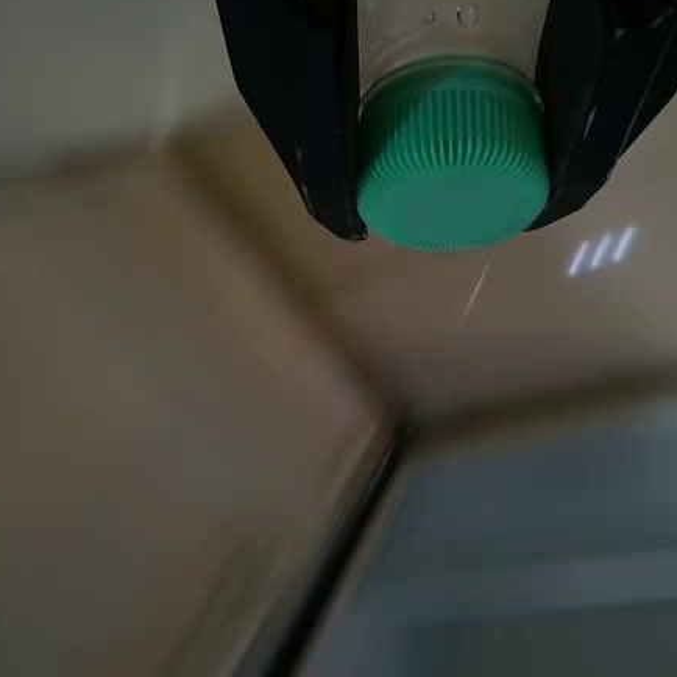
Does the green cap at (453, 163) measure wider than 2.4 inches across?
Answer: No.
